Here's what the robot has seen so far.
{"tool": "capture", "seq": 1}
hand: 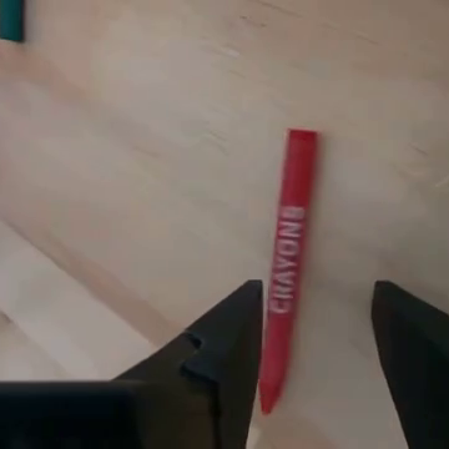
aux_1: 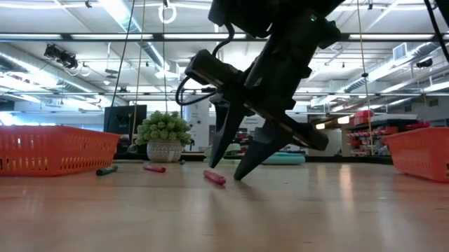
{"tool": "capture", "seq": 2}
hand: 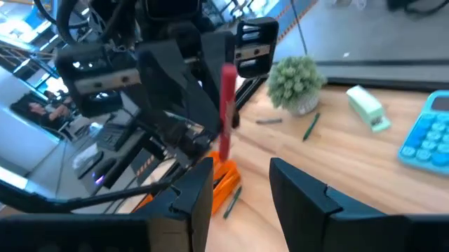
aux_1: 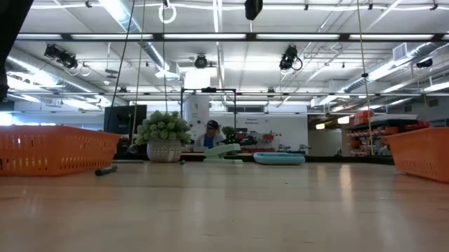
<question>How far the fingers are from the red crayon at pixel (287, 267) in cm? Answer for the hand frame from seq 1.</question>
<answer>2.0 cm</answer>
